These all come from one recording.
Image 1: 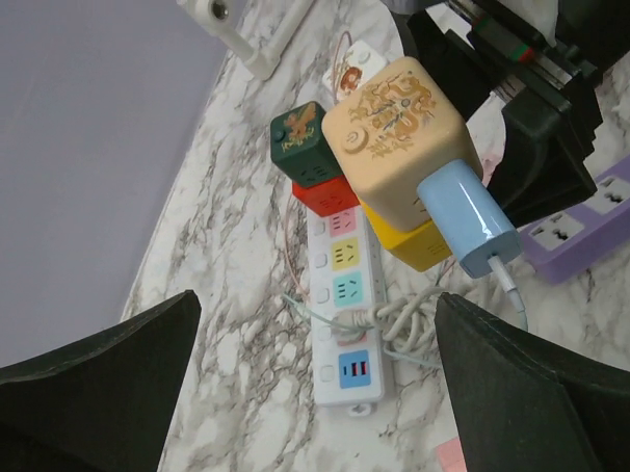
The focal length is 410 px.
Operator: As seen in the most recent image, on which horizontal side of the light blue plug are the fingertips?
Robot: left
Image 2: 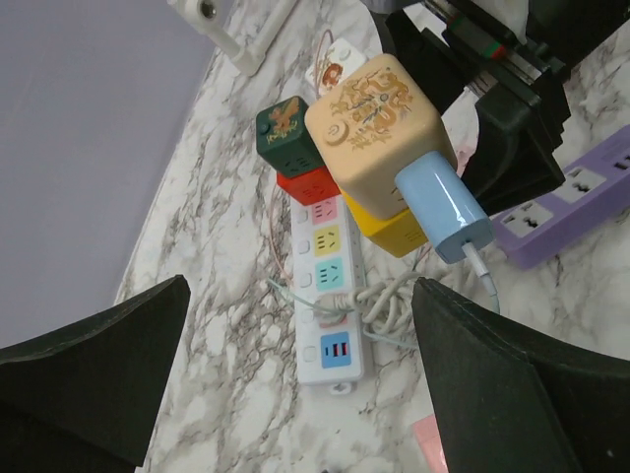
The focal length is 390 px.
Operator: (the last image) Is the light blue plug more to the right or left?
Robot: right
